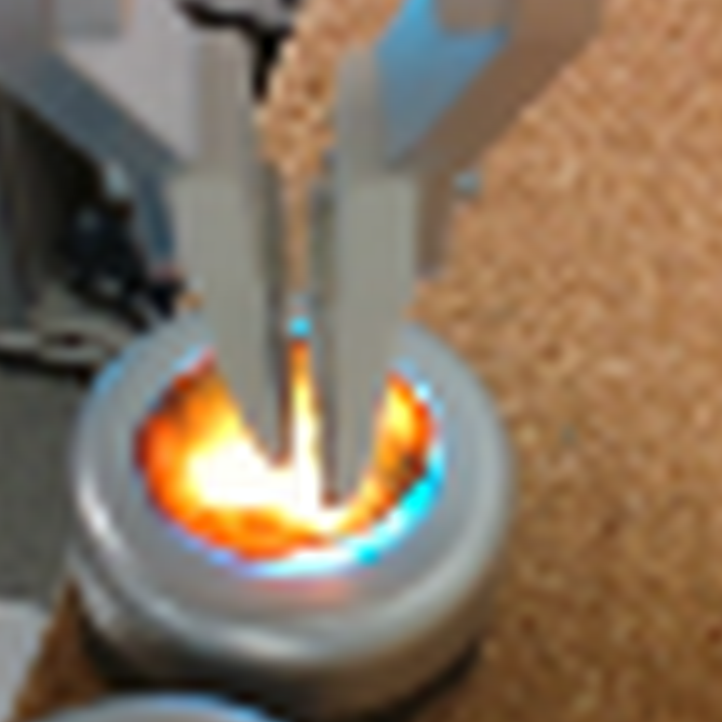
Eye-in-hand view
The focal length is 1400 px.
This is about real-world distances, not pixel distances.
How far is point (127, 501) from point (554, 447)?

roughly 0.091 m

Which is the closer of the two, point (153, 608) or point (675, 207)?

point (153, 608)

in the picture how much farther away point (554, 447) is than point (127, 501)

roughly 0.058 m

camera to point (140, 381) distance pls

roughly 0.214 m

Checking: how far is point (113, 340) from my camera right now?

roughly 1.967 m

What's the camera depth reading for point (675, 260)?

roughly 0.293 m

